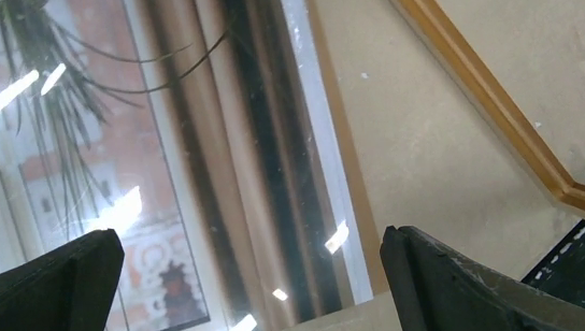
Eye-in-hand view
In this photo, of the spot at pixel x=74, y=296 and the spot at pixel x=355, y=265, the more distant one is the spot at pixel x=355, y=265.
In this photo, of the spot at pixel x=48, y=188 and the spot at pixel x=458, y=141, the more distant one is the spot at pixel x=458, y=141.
The spot at pixel x=387, y=212 lies at a distance from the spot at pixel x=48, y=188 of about 26 centimetres.
The depth of the spot at pixel x=328, y=254 is 37 centimetres.
The distance between the camera and the spot at pixel x=254, y=303 comes out to 36 centimetres.
The photo places the spot at pixel x=387, y=212 at a depth of 38 centimetres.
